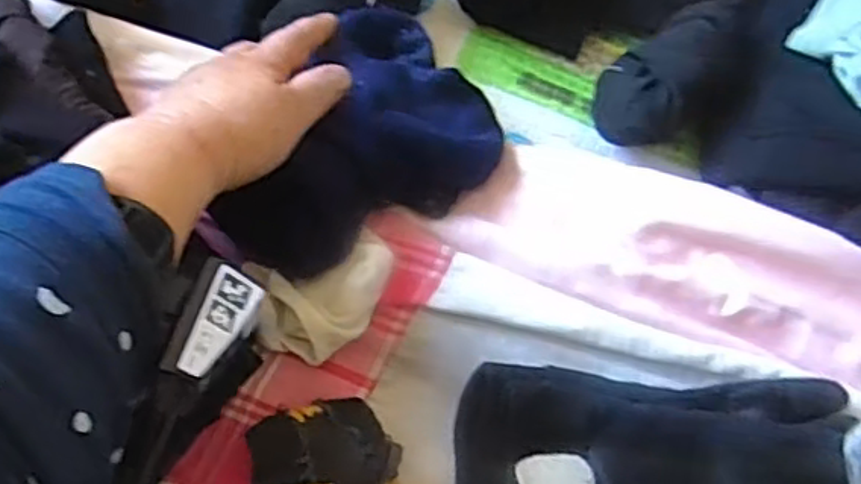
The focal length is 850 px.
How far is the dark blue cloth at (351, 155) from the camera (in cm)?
49.9
